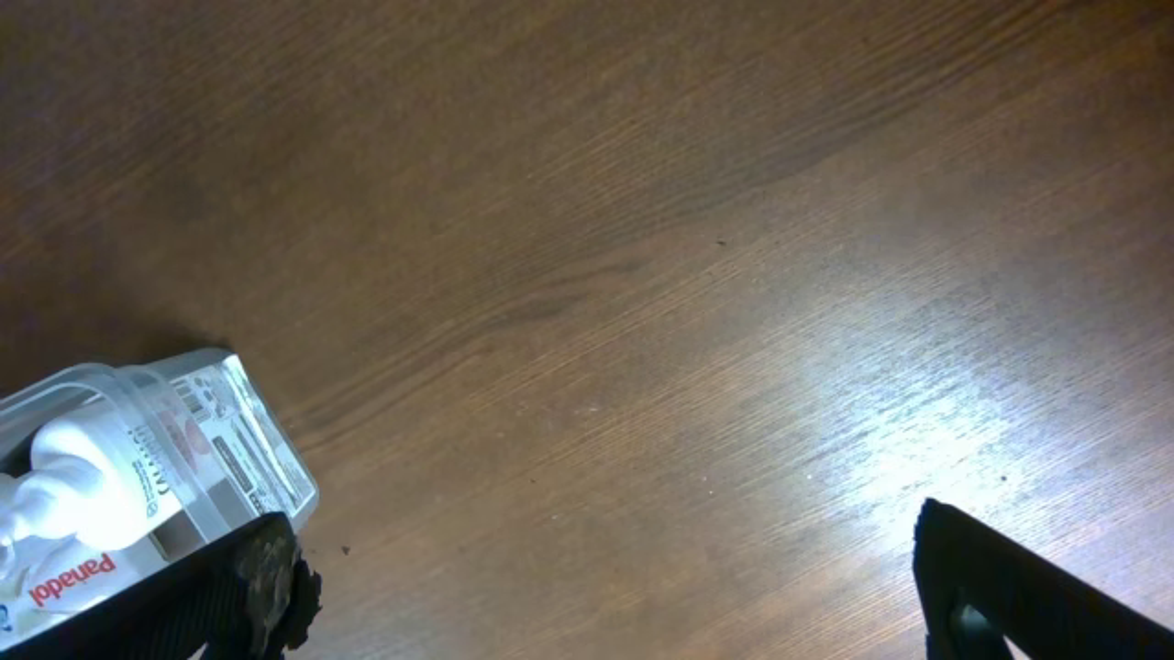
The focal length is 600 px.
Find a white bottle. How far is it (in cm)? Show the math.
Location: (96, 494)
Edges: (45, 426), (93, 546)
Size in the image = √((93 − 45)² + (546 − 426)²) = 129 px
Real size ≈ 5.5 cm
Distance from the camera = focal length × real size ÷ size in the image = 600 × 5.5 ÷ 129 = 25.6 cm
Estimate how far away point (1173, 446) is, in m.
0.35
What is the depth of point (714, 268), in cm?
33.0
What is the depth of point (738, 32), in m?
0.31
